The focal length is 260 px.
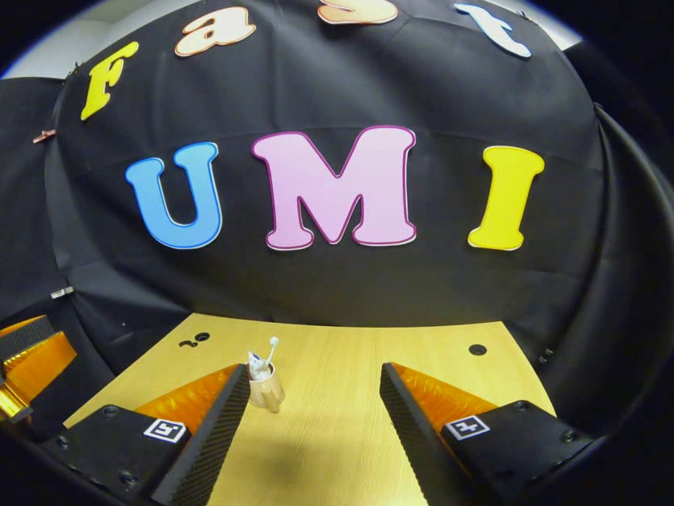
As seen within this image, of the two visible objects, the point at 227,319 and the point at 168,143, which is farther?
the point at 227,319

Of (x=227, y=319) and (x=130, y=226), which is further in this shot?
(x=227, y=319)

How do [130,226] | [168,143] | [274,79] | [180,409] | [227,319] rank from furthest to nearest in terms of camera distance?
[227,319] → [130,226] → [168,143] → [274,79] → [180,409]

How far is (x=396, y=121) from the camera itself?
0.470m

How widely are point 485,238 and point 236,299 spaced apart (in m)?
0.744

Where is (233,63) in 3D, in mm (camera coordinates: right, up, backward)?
(-224, 505, -409)

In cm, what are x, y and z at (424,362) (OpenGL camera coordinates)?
(23.1, -31.7, -58.5)

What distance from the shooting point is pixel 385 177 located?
533mm

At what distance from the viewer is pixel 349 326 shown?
2.504ft

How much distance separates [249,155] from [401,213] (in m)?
0.376

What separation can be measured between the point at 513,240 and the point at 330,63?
2.105ft

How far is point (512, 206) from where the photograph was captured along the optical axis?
1.696 feet

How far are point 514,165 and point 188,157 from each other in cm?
78.5

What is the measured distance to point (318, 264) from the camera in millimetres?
650

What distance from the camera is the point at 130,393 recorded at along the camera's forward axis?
1.408 feet

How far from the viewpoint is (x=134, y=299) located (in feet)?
2.388

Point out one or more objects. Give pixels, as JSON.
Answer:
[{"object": "toothpaste", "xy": [256, 365]}]

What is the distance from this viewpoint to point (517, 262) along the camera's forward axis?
1.911ft
